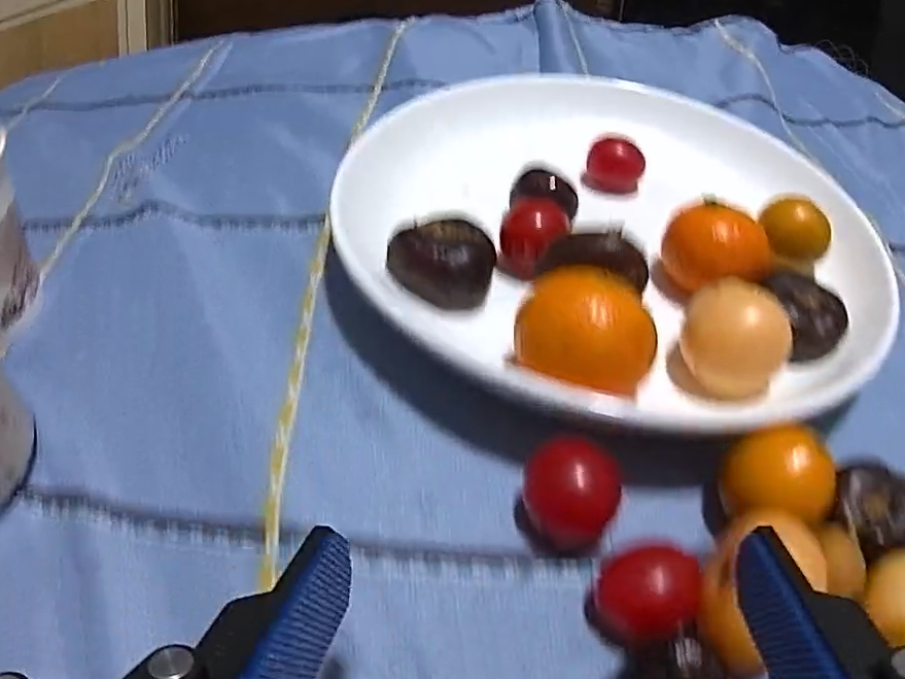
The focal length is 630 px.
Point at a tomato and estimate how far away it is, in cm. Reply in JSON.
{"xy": [570, 480], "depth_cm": 17.9}
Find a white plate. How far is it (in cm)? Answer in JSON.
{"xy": [450, 150], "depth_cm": 31.0}
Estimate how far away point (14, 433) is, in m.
0.170
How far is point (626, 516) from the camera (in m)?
0.204
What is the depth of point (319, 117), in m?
0.361
